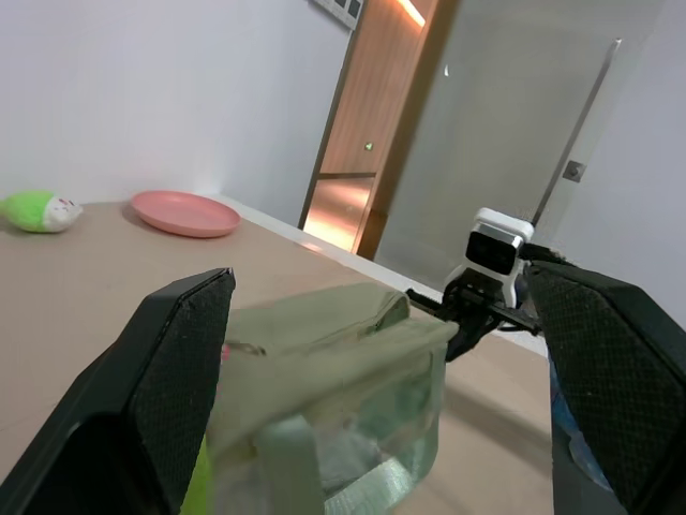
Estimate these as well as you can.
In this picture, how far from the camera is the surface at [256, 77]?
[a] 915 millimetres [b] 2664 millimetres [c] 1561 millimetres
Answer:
[a] 915 millimetres
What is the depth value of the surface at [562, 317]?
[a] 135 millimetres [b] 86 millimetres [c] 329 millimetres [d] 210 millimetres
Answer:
[b] 86 millimetres
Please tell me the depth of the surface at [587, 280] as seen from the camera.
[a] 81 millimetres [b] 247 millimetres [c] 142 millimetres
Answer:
[a] 81 millimetres
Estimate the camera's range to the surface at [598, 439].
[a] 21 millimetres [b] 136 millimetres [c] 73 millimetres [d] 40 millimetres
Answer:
[c] 73 millimetres
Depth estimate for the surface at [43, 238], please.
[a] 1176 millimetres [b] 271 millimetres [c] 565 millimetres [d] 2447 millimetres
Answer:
[c] 565 millimetres
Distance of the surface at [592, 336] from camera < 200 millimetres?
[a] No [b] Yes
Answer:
[b] Yes
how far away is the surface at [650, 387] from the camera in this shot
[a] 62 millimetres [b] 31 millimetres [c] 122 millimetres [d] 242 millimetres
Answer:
[a] 62 millimetres
